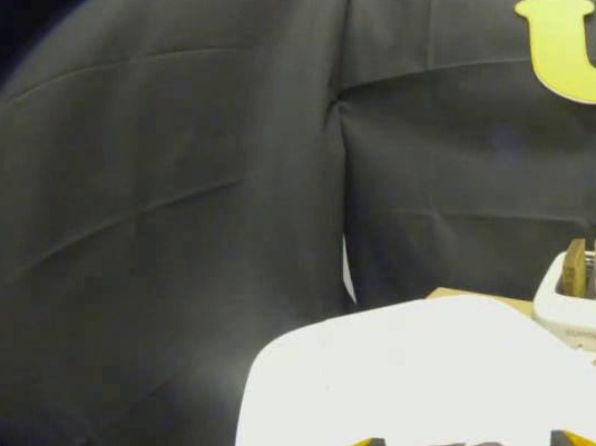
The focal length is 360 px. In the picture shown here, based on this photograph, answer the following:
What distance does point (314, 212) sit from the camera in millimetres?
956

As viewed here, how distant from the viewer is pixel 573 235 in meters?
0.532

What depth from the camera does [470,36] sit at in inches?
25.40

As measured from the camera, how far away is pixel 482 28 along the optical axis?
62.1 cm

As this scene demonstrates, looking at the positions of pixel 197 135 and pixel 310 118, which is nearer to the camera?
pixel 197 135

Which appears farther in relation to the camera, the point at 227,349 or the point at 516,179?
the point at 227,349

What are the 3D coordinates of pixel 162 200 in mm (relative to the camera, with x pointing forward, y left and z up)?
(749, 308, 67)

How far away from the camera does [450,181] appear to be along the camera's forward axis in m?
0.732

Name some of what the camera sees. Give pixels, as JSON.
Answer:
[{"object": "rice cooker", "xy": [459, 408]}]

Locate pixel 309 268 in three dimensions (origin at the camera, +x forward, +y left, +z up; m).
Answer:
(0.951, -0.029, -0.136)

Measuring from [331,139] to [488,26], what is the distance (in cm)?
52.3

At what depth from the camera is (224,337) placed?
2.699ft

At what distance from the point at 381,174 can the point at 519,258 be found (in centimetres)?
41.6

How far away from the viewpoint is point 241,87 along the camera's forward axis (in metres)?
0.830

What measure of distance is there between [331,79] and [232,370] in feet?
2.958

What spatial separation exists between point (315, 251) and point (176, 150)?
18.80 inches

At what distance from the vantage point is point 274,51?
86.1 centimetres
